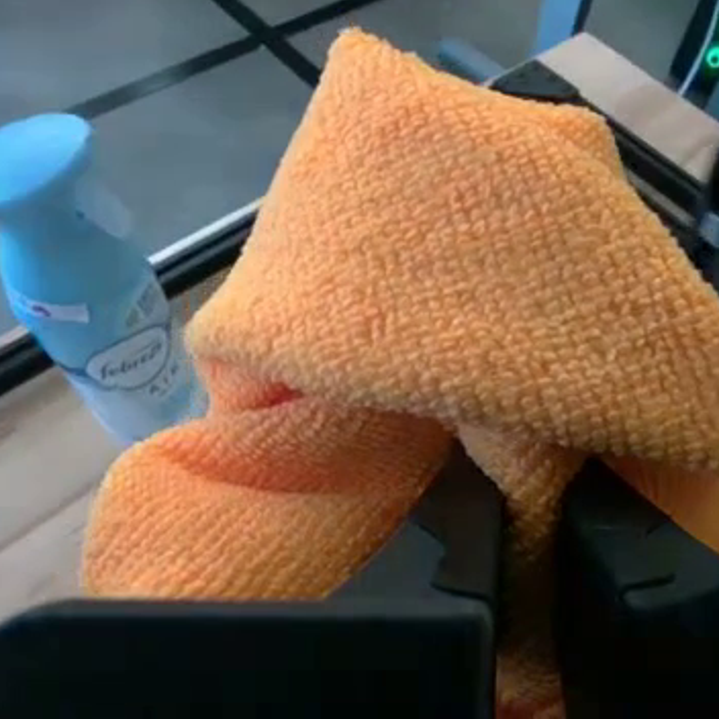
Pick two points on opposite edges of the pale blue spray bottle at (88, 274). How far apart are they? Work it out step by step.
Actual span ~ 5.5 cm
Edge pixels: (13, 310), (139, 251)
Apparent span = sqrt((139 - 13)**2 + (310 - 251)**2) = 139 px
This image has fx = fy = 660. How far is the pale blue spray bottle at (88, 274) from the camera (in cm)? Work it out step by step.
Distance from the camera = focal length * actual span / apparent span = 660 * 5.5 / 139 = 26.1 cm
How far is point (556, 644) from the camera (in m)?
0.081
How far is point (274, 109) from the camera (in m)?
1.868
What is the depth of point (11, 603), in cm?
36.9
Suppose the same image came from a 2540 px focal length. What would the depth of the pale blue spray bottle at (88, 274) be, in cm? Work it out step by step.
Distance from the camera = focal length * actual span / apparent span = 2540 * 5.5 / 139 = 100.5 cm
